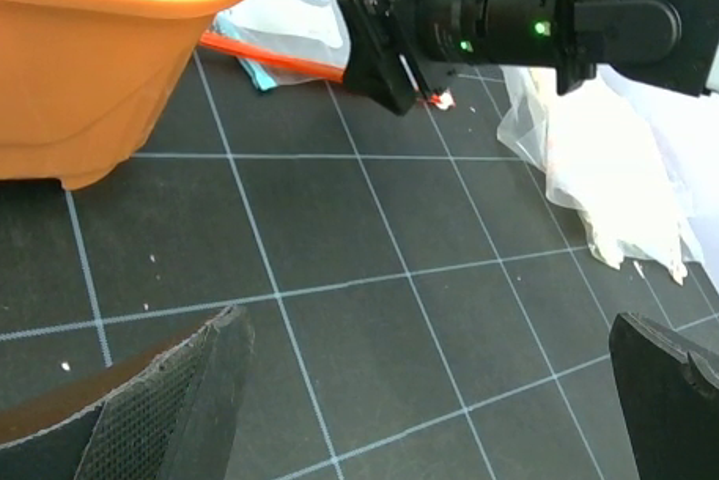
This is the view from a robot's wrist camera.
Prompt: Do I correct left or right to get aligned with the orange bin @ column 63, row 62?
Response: Left.

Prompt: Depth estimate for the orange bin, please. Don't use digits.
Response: Twenty-four centimetres.

